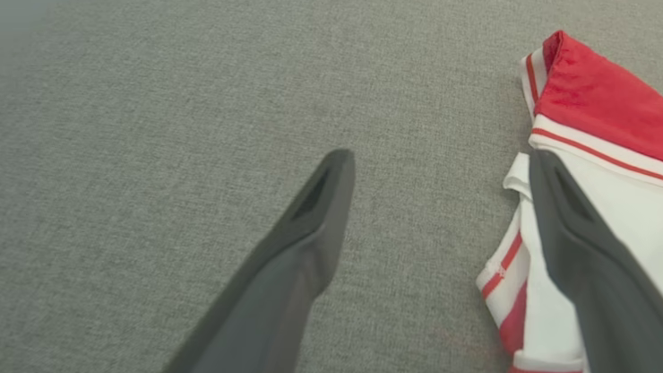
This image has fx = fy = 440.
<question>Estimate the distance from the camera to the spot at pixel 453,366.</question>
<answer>~0.164 m.</answer>
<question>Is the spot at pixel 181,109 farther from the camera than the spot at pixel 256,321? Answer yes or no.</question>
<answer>Yes.</answer>
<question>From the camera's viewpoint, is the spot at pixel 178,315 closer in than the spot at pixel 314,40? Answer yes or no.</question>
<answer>Yes.</answer>
